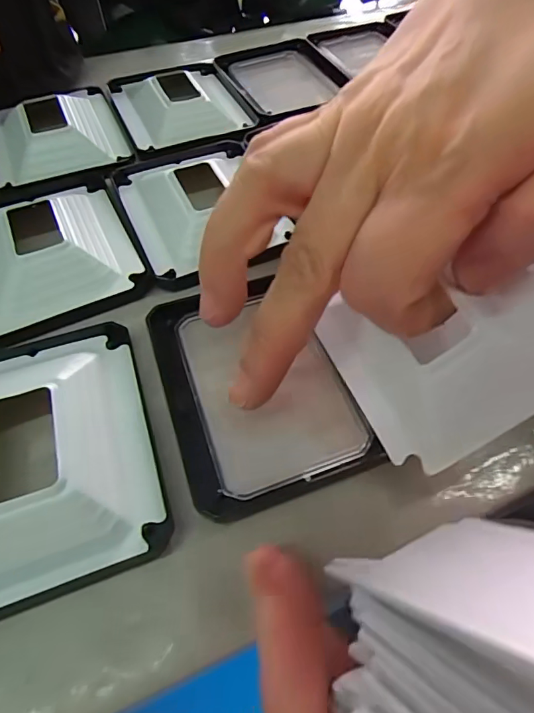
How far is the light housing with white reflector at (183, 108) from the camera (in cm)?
26.3
